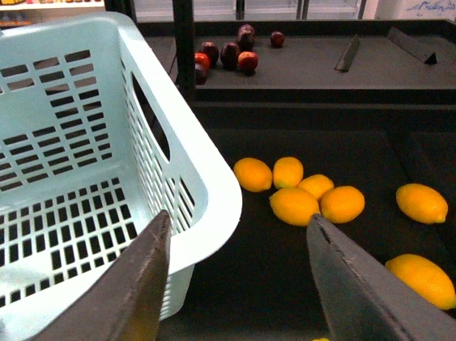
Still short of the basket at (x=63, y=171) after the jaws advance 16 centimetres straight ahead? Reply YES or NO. YES.
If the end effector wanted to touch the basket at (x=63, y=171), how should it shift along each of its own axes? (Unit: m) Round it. The gripper should go 0.19 metres to the left, 0.15 metres down and 0.26 metres forward.
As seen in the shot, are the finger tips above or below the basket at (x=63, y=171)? The finger tips appear below the basket at (x=63, y=171) in the shot.
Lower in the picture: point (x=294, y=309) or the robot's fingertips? In the picture, point (x=294, y=309) appears lower than the robot's fingertips.
